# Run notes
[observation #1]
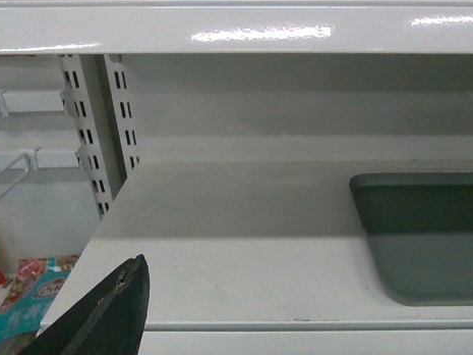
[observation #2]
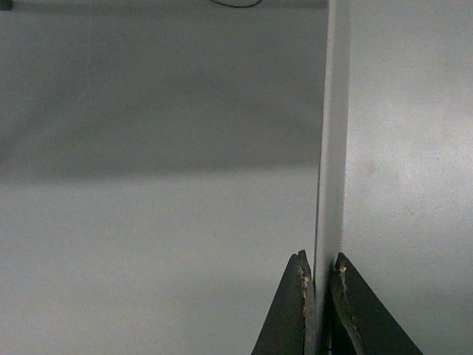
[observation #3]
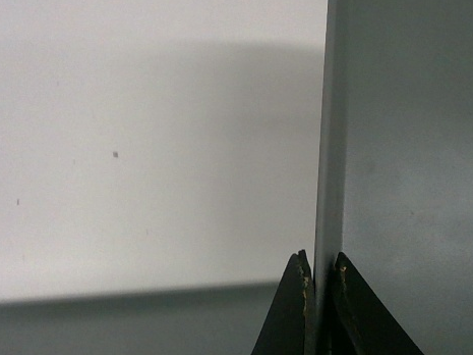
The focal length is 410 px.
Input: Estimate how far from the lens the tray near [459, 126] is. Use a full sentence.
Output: The distance from the camera to the tray near [459, 126] is 4.3 inches.
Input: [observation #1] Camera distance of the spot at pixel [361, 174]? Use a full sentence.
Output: The depth of the spot at pixel [361, 174] is 24.6 inches.
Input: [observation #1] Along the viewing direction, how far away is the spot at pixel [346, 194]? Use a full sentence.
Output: The range from the camera to the spot at pixel [346, 194] is 23.3 inches.
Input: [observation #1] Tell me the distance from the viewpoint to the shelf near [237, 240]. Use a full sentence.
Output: Along the camera's viewing axis, the shelf near [237, 240] is 20.4 inches out.
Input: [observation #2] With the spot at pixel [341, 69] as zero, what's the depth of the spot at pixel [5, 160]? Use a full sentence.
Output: From the camera, the spot at pixel [5, 160] is more distant than the spot at pixel [341, 69] by 37.6 inches.
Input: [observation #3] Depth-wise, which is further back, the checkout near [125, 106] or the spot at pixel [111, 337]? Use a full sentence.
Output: Depth comparison of the checkout near [125, 106] and the spot at pixel [111, 337]: the farther is the checkout near [125, 106].
